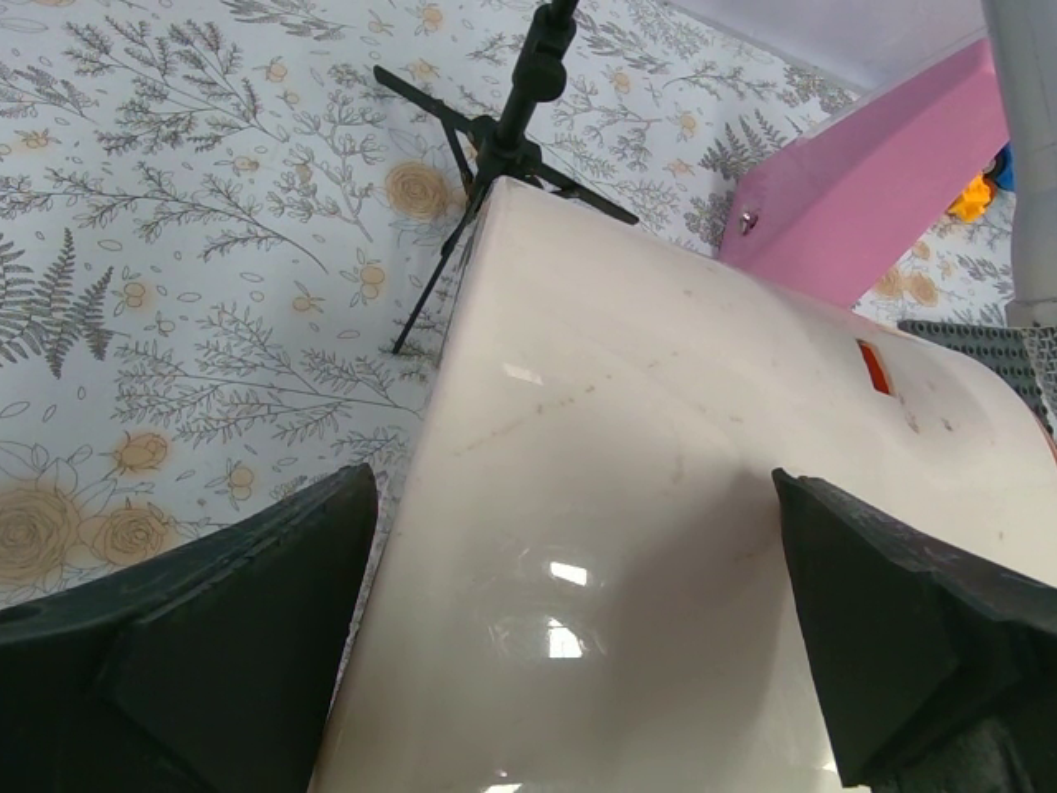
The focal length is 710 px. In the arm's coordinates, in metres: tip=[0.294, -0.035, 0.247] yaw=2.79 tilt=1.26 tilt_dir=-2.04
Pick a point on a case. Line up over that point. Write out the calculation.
Case: pixel (679, 380)
Spot straight below the gripper: (577, 493)
Offset right in the image ≈ 0.017 m
Offset up in the image ≈ 0.023 m
Image right, in the arm's axes = (cos(yaw), sin(yaw)) = (cos(2.79), sin(2.79)) = (-0.939, 0.344)
Image up, in the arm's axes = (-sin(yaw), cos(yaw)) = (-0.344, -0.939)
Move = offset right × image right + offset up × image up = 0.017 × (-0.939, 0.344) + 0.023 × (-0.344, -0.939) = (-0.024, -0.016) m
Target = tip + move = (0.294, -0.035) + (-0.024, -0.016) = (0.270, -0.051) m
Distance to move = √((-0.024)² + (-0.016)²) = 0.029 m
Lined up before the move (within 0.02 m)? 0.029 ≥ 0.02, so no
